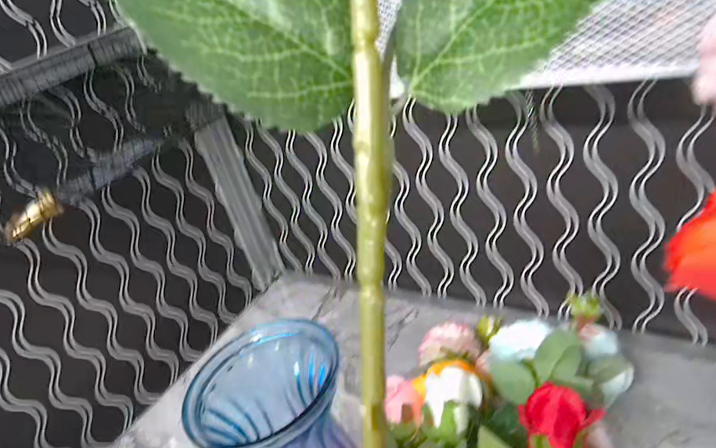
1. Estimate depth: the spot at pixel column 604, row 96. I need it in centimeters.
Around 48.9 cm.
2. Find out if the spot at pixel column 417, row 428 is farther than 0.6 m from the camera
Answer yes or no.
no
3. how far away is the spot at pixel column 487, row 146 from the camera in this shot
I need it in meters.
Looks like 0.584 m.
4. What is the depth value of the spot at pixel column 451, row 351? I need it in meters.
0.543 m or so.
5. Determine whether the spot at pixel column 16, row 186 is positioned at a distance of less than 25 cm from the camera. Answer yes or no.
no
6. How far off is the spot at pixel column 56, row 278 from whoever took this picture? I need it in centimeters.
I'd estimate 64.9 cm.
